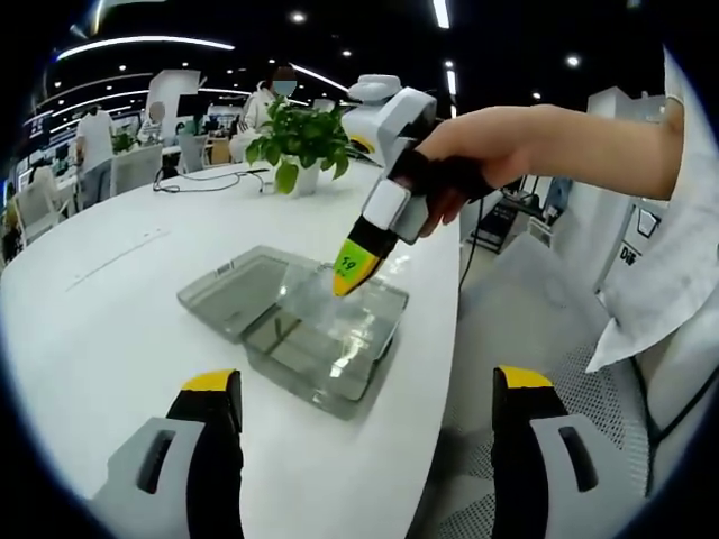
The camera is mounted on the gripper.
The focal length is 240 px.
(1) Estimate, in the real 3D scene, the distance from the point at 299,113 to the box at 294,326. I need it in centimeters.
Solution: 61.9
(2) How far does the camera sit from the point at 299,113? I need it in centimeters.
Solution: 57.2
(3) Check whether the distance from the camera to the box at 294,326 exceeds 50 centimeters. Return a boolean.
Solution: False
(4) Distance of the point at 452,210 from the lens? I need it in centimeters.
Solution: 19.8
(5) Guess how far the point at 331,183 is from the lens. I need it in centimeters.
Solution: 92.9
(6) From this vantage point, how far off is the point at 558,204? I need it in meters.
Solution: 1.998
